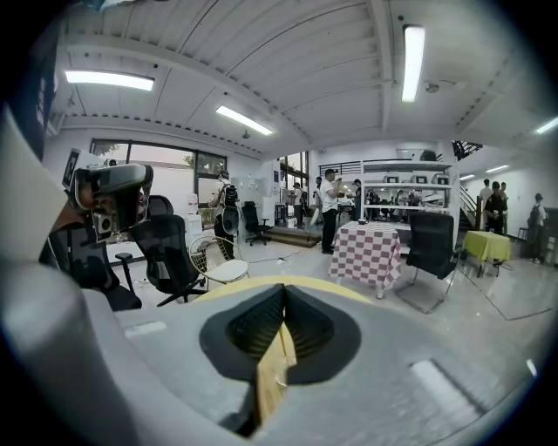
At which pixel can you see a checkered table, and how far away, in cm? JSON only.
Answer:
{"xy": [368, 250], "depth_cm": 121.9}

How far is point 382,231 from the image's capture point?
1141mm

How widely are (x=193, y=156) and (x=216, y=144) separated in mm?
776

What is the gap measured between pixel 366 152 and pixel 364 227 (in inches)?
299.15

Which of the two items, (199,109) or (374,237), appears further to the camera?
(199,109)

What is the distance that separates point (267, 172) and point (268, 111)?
322.0 cm

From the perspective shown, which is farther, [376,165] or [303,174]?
[303,174]

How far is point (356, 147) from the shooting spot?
6665 millimetres

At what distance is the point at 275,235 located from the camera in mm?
4057

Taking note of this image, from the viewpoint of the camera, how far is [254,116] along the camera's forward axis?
7.978 ft

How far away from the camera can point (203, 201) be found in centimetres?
362.4

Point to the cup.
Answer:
(279, 376)

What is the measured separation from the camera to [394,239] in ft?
3.403

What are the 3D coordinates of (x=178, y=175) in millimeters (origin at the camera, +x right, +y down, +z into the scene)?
(-2813, -1200, 2976)

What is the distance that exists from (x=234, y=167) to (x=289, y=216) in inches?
115.39

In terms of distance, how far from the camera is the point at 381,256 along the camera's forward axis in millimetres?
1133

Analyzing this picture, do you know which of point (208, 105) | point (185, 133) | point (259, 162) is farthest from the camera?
point (259, 162)

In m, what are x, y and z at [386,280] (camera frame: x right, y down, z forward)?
(1.089, 0.629, 1.081)

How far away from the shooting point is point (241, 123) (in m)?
2.679
